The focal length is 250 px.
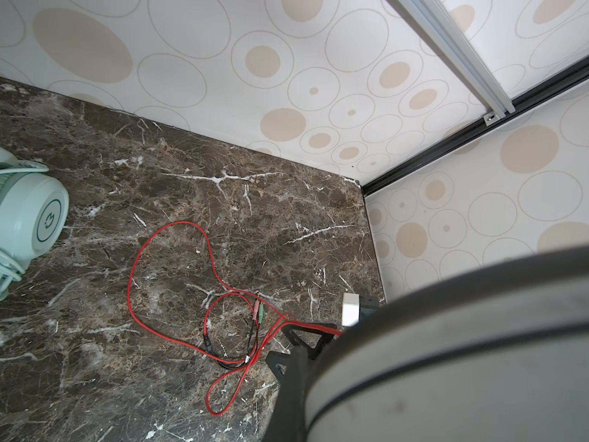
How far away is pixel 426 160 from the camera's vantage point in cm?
71.6

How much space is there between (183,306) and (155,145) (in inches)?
11.16

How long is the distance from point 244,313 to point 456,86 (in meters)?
0.618

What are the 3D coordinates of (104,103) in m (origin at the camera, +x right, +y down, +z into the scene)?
(-0.329, -0.192, 0.459)

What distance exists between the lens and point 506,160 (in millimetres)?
573

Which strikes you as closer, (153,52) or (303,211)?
(153,52)

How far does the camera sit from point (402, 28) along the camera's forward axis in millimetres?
381

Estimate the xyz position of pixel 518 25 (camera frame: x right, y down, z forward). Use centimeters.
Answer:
(37.7, -30.6, 38.7)

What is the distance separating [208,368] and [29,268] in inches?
10.79

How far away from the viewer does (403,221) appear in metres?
0.785

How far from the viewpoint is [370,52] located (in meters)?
0.417

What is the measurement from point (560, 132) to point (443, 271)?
395mm

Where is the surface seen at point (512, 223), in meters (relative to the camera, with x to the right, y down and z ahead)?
(0.523, 0.006, 0.555)

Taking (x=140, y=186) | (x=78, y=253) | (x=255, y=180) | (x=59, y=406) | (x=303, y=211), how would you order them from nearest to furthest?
1. (x=59, y=406)
2. (x=78, y=253)
3. (x=140, y=186)
4. (x=255, y=180)
5. (x=303, y=211)

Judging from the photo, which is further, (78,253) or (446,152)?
(446,152)

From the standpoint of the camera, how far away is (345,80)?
468mm

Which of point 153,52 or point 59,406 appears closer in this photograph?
point 59,406

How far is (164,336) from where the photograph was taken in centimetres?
40.3

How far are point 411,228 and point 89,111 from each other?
2.649 feet

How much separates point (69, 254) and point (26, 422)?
0.185 metres

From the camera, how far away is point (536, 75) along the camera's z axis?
489 millimetres

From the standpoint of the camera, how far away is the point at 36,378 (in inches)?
12.67

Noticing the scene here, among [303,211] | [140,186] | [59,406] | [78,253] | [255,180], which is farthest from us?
[303,211]
